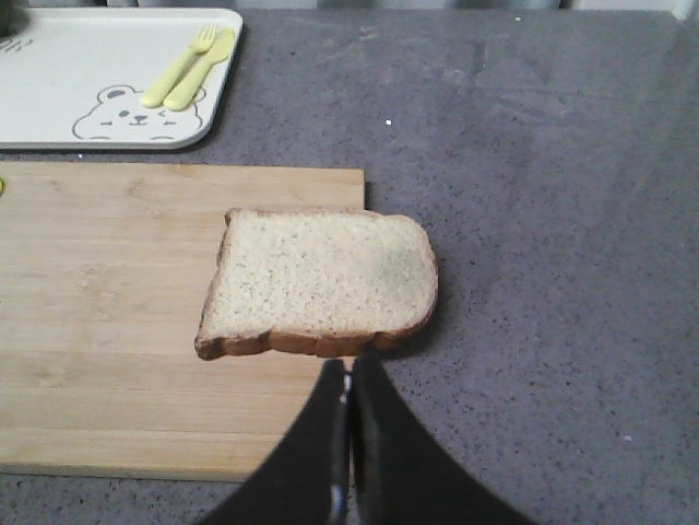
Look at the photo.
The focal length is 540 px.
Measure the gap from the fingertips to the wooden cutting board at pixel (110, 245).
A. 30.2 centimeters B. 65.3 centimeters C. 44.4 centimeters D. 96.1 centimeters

A

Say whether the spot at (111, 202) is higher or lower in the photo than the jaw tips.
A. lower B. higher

B

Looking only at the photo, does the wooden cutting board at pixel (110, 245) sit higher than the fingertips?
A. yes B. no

A

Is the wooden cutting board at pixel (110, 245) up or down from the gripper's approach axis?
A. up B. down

B

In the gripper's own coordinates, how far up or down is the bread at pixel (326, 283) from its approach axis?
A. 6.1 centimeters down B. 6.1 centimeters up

A

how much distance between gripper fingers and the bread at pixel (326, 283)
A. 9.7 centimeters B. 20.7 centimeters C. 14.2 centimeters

B

